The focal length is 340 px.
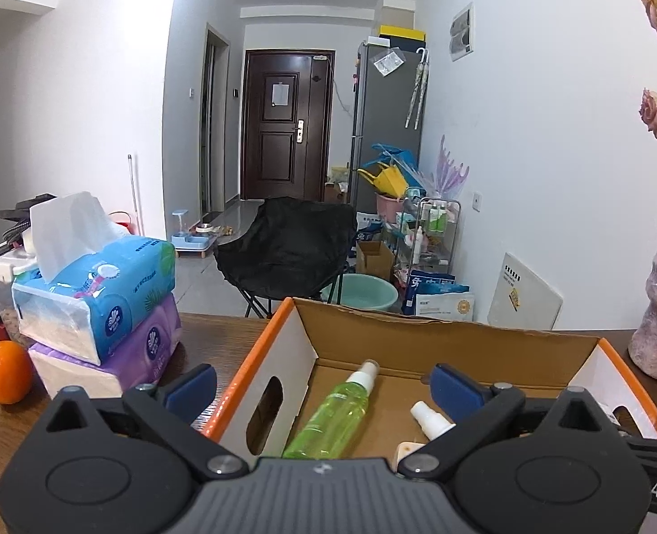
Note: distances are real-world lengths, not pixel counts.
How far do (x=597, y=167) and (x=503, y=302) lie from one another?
2.320ft

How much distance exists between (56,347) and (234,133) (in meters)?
4.40

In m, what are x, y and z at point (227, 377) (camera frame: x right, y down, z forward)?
(-0.097, 0.105, 0.302)

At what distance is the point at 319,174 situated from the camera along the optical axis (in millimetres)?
4515

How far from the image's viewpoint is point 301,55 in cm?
389.3

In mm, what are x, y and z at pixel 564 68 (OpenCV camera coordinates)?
(829, -713, 805)

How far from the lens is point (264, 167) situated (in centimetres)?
447.8

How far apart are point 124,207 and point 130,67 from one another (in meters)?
1.15

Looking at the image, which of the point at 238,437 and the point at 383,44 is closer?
the point at 238,437

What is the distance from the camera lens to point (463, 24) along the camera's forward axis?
1.56 m

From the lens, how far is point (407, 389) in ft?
0.98

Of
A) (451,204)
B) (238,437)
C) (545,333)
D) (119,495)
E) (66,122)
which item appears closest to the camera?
(119,495)

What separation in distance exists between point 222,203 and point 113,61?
2168 mm

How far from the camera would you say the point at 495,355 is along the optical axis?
29.2 centimetres

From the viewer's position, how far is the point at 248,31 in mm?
3679

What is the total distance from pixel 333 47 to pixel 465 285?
3.79 metres

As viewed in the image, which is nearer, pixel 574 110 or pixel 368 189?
pixel 574 110

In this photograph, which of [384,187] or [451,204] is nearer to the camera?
[451,204]

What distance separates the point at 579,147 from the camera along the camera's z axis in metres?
0.81

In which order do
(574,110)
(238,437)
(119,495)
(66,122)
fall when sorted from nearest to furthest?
(119,495) < (238,437) < (574,110) < (66,122)

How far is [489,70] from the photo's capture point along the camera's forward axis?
1.38 meters

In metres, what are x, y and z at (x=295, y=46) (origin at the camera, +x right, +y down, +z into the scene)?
(-0.436, -2.978, 3.807)

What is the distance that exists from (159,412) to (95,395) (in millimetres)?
203
